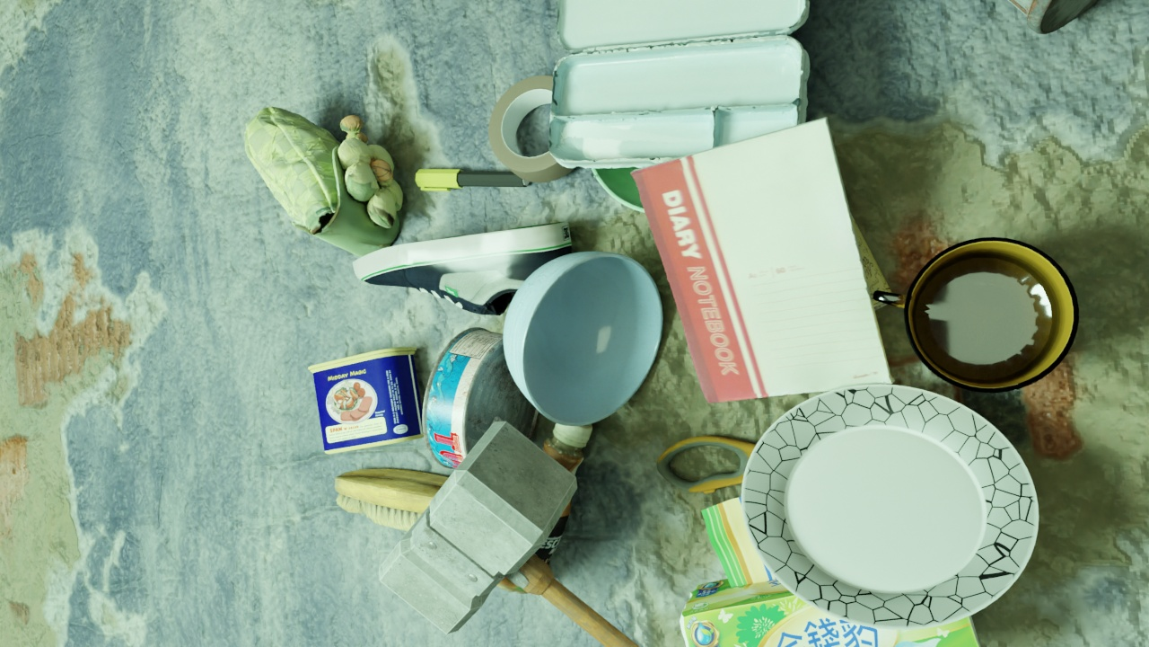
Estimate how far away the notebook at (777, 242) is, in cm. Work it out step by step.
Edges: (733, 143), (798, 395)
Physical span across the view ≈ 19.9 cm
Span in pixels = sqrt((798 - 733)^2 + (395 - 143)^2) = 260 px
Focal length ≈ 820 px
Depth = focal length * physical span / span in pixels = 820 * 19.9 / 260 = 62.8 cm
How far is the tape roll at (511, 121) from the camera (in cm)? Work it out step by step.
Edges: (520, 81), (541, 182)
Physical span across the view ≈ 9.7 cm
Span in pixels = sqrt((541 - 520)^2 + (182 - 81)^2) = 103 px
Depth = focal length * physical span / span in pixels = 820 * 9.7 / 103 = 77.2 cm
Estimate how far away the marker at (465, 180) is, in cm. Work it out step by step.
Edges: (415, 182), (529, 183)
Physical span across the view ≈ 11.4 cm
Span in pixels = sqrt((529 - 415)^2 + (183 - 182)^2) = 114 px
Depth = focal length * physical span / span in pixels = 820 * 11.4 / 114 = 82.0 cm
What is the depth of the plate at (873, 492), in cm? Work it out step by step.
Edges: (742, 505), (1038, 505)
Physical span across the view ≈ 20.5 cm
Span in pixels = 1038 - 742 = 296 px
Depth = focal length * physical span / span in pixels = 820 * 20.5 / 296 = 56.8 cm
